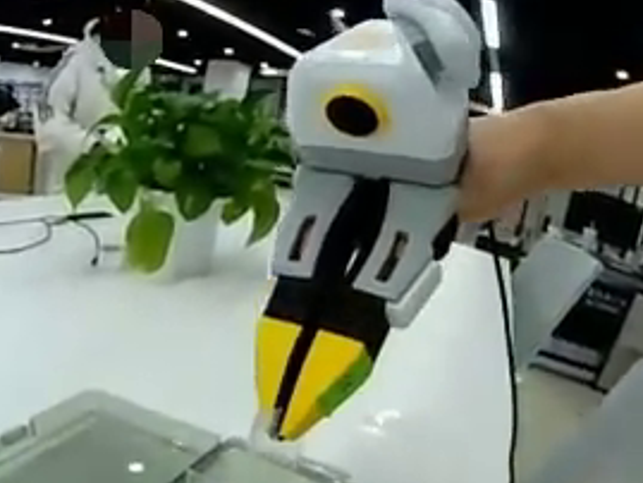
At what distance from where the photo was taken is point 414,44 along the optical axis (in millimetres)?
195

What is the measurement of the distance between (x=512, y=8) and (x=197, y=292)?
4.379m

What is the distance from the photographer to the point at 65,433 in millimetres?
278

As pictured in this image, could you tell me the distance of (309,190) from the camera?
243 millimetres

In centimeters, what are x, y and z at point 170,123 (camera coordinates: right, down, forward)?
(-20.7, -17.2, 67.5)

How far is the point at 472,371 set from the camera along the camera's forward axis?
1.952ft

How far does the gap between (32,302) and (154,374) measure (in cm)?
21.9

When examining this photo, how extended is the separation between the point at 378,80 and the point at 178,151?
525 mm

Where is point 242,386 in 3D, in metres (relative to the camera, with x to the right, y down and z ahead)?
(-0.072, 0.131, 0.440)

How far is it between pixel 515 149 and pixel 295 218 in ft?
0.407

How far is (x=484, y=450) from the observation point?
410 mm

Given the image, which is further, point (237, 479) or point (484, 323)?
point (484, 323)

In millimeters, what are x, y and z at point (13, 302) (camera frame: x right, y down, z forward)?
(-359, 58, 508)

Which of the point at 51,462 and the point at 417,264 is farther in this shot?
the point at 51,462

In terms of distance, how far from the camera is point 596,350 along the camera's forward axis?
261.7 centimetres

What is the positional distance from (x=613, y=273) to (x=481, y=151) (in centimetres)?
279.2

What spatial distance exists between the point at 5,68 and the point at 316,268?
580.9 cm

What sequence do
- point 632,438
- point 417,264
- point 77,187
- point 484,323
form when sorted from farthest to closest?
point 484,323 → point 77,187 → point 632,438 → point 417,264

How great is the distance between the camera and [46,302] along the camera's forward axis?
53.2 centimetres

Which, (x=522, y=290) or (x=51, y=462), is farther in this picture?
(x=522, y=290)

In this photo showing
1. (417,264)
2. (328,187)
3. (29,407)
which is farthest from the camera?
(29,407)

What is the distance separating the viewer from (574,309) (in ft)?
8.763

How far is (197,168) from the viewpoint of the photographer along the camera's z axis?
2.200 ft
